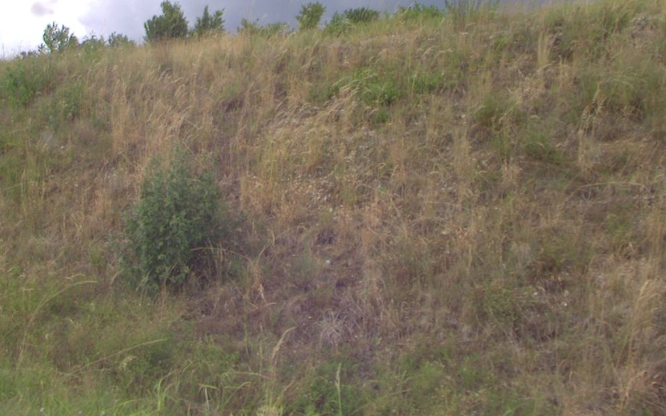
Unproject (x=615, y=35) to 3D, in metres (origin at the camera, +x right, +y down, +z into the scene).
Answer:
(3.00, -1.82, 8.07)

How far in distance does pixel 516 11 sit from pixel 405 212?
199 inches

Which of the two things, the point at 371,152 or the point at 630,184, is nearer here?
the point at 630,184

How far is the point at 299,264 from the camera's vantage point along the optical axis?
635 cm

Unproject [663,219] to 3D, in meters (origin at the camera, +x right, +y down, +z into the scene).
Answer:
(2.46, 0.06, 5.83)

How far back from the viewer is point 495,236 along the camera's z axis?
6144 mm

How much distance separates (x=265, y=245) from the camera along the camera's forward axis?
22.0ft

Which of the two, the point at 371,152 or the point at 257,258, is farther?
the point at 371,152

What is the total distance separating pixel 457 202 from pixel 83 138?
17.5ft

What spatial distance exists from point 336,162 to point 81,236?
288 centimetres

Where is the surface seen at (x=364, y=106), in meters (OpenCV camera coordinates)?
(0.35, -1.12, 8.07)

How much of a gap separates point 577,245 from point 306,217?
2.43 m

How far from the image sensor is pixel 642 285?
5.49m

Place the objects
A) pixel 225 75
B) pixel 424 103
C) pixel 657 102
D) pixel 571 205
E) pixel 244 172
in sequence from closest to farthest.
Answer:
pixel 571 205 → pixel 657 102 → pixel 244 172 → pixel 424 103 → pixel 225 75

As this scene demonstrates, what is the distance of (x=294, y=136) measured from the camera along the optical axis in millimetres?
8056

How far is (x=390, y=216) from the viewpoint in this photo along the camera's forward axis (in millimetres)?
6633

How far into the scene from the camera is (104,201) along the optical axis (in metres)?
7.82

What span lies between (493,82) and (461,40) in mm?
1024

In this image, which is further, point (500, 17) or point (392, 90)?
point (500, 17)

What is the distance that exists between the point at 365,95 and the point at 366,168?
123cm

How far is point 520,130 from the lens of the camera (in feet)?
23.0

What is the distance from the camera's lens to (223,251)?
677 centimetres

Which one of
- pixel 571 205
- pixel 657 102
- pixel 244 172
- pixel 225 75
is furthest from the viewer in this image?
pixel 225 75
